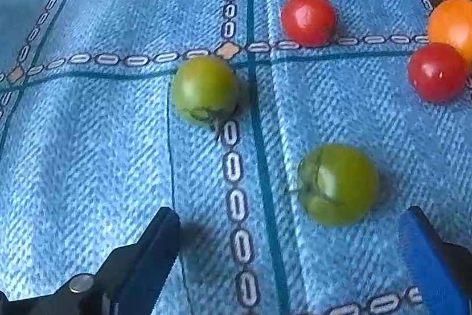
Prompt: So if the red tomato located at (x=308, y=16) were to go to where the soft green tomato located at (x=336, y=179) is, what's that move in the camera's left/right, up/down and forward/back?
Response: Right by 0.6 centimetres, down by 6.9 centimetres and back by 5.0 centimetres

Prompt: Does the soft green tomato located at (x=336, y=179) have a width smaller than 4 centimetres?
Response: Yes

